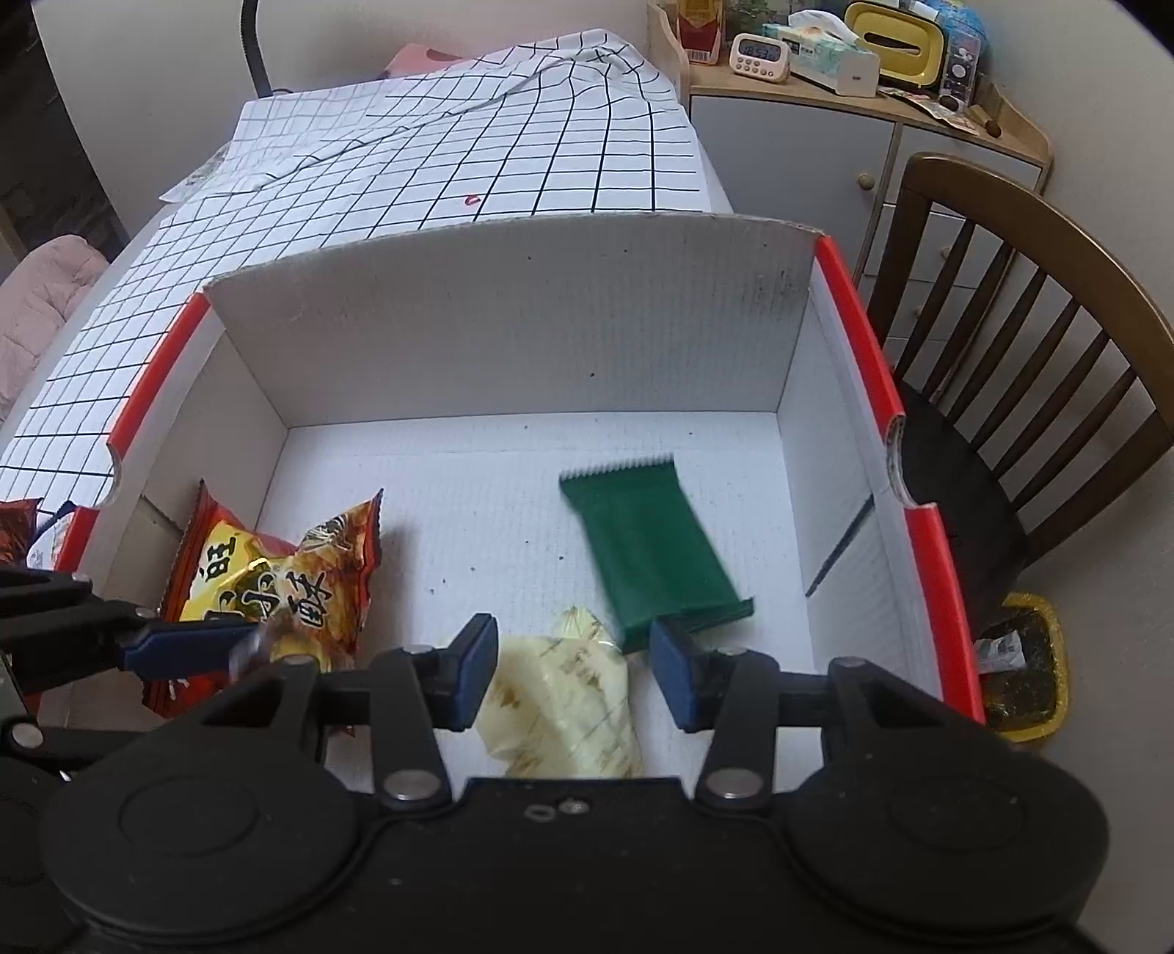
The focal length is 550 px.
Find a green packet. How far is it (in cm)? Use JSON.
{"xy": [658, 564], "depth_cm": 21.4}
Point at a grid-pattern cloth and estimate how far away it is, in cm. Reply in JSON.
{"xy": [569, 124], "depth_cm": 50.0}
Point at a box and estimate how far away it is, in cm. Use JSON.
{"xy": [450, 369], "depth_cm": 25.1}
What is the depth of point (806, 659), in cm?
20.2
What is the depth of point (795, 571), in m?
0.222
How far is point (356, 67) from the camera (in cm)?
69.6
